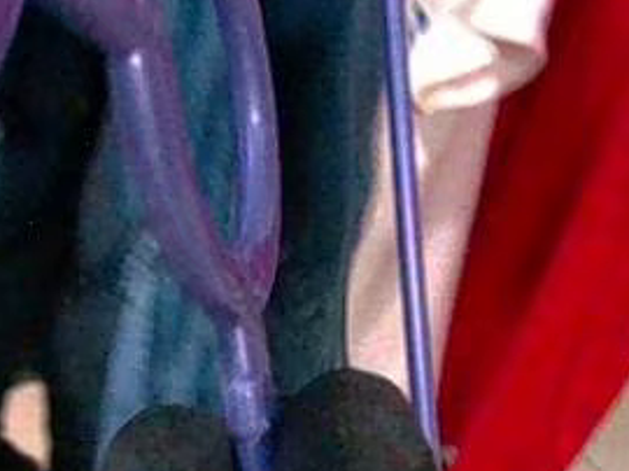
Query: Give me the range from the camera to the spot at pixel [306, 402].
Result: approx. 8cm
Query: What depth does the camera see the spot at pixel [590, 283] at?
Result: approx. 56cm
Query: Which one is more distant from the lens: the spot at pixel [331, 467] or the spot at pixel [469, 59]?
Result: the spot at pixel [469, 59]
Query: How far is the spot at pixel [227, 458] to the spot at pixel [469, 59]?
Result: approx. 45cm
Query: How far is the spot at pixel [227, 458] from where the picture was taken?
Result: approx. 8cm
Query: How far from the spot at pixel [590, 283] is the spot at pixel [306, 402]?
Result: approx. 50cm
Query: please estimate depth for the spot at pixel [143, 192]
Result: approx. 7cm
